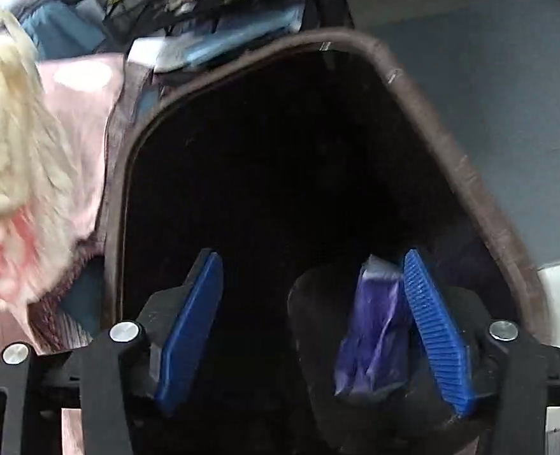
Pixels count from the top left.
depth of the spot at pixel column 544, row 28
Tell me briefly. Maybe 101.1 centimeters.
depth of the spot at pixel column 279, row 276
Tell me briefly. Maybe 48.6 centimeters.
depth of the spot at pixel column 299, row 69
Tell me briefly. Maybe 28.9 centimeters.
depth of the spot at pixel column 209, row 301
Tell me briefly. Maybe 10.4 centimeters.
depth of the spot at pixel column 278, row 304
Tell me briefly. Maybe 47.7 centimeters.
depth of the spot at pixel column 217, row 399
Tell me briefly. Maybe 27.9 centimeters.
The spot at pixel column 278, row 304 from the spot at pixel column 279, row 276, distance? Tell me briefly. My estimate is 3.6 centimeters.
